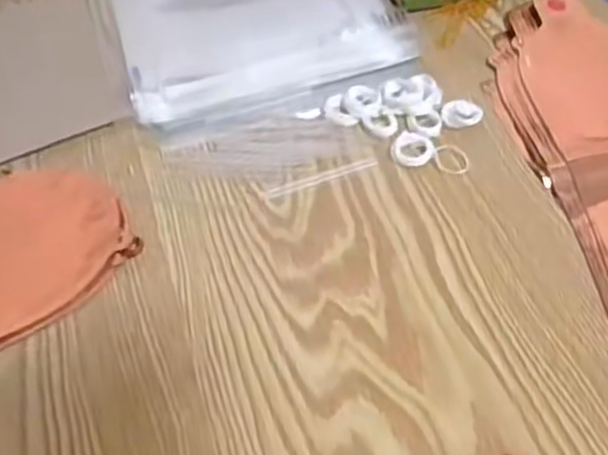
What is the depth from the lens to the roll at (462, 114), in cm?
51.3
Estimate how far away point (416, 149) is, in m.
0.486
